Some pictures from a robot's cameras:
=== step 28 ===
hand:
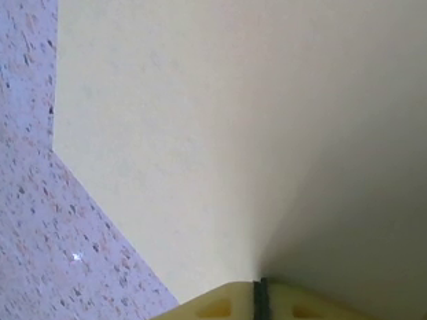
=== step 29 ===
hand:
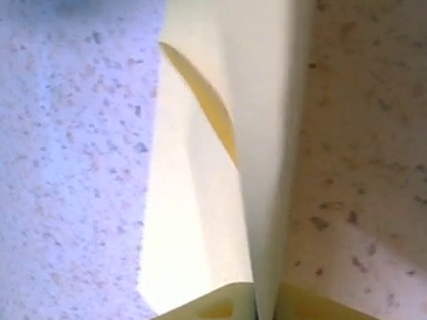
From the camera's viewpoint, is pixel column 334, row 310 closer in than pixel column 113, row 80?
Yes
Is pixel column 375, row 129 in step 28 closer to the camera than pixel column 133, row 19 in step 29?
Yes
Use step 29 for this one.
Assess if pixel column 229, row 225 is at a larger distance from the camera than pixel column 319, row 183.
Yes
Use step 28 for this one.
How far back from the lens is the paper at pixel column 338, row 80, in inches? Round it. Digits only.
3
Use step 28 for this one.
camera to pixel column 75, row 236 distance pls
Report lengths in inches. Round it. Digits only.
6
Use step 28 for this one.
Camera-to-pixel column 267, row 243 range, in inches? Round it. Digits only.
4
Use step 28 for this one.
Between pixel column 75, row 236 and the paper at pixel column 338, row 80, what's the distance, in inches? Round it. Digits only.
4
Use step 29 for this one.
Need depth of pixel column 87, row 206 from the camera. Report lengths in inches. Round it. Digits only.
9
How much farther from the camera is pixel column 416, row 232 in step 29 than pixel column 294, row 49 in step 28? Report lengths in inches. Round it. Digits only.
1
